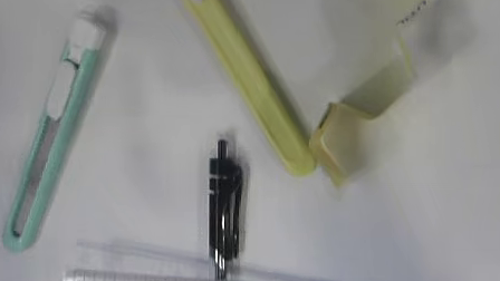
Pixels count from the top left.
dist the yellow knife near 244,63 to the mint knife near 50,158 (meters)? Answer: 0.117
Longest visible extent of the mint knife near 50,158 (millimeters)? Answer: 132
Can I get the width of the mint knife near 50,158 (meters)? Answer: 0.018
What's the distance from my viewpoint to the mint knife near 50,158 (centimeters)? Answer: 28.6
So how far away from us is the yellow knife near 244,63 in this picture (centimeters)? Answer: 25.4
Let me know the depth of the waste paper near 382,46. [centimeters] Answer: 25.0
